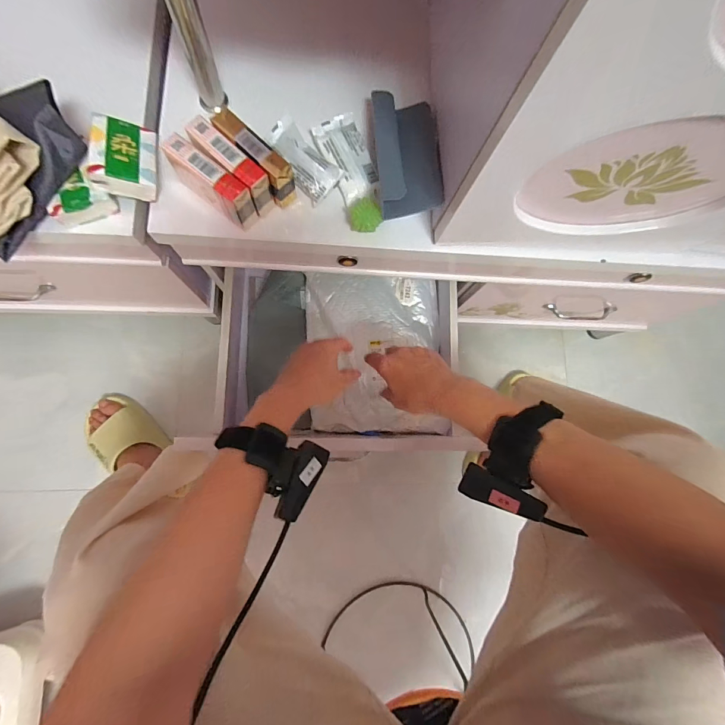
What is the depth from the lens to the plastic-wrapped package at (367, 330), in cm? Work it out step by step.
Edges: (371, 275), (371, 434)
Actual size across the view ≈ 25.6 cm
Size in pixels = 434 - 275 = 159 px
Focal length ≈ 360 px
Distance = focal length * actual size / size in pixels = 360 * 25.6 / 159 = 58.0 cm
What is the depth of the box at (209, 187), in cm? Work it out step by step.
Edges: (162, 144), (257, 219)
Actual size across the view ≈ 11.9 cm
Size in pixels = sqrt((257 - 162)^2 + (219 - 144)^2) = 121 px
Distance = focal length * actual size / size in pixels = 360 * 11.9 / 121 = 35.4 cm
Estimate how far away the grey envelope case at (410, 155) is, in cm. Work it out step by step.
Edges: (386, 91), (400, 218)
Actual size across the view ≈ 13.2 cm
Size in pixels = sqrt((400 - 386)^2 + (218 - 91)^2) = 128 px
Distance = focal length * actual size / size in pixels = 360 * 13.2 / 128 = 37.1 cm
